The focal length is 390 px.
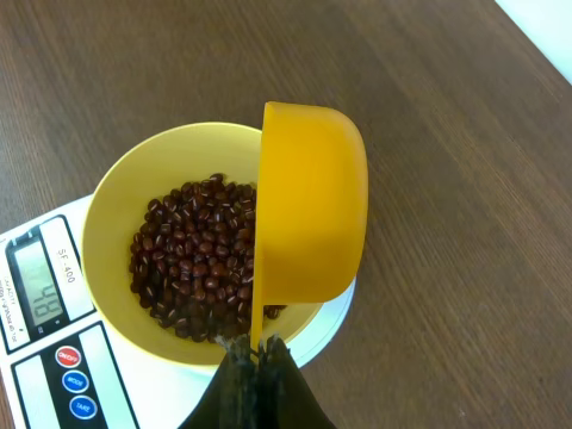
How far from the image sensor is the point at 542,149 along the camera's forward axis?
0.327 m

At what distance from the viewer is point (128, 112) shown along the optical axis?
0.294m

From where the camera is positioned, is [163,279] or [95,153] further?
[95,153]

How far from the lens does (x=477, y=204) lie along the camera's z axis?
0.987 feet

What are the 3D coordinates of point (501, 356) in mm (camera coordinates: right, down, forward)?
(140, 93, 260)

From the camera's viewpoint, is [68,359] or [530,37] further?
[530,37]

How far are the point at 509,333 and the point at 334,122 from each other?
232mm

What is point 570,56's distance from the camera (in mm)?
347

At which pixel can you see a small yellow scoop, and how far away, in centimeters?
[311, 215], 10.2 centimeters

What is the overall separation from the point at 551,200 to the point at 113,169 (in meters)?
0.316

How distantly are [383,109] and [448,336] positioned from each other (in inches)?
7.13

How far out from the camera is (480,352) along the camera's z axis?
0.852ft

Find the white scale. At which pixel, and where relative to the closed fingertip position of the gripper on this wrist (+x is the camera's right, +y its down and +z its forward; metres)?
(42, 356), offset (-0.132, 0.046, 0.114)

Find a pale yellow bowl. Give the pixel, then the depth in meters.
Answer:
[112, 227], 0.187 meters

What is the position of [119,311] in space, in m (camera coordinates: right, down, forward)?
(-0.076, 0.044, 0.173)

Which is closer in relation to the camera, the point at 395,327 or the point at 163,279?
the point at 163,279

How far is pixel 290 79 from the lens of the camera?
0.325m

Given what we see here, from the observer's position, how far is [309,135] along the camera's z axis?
10.7 centimetres

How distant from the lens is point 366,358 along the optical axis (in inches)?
9.80

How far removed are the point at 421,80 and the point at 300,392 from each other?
331 millimetres
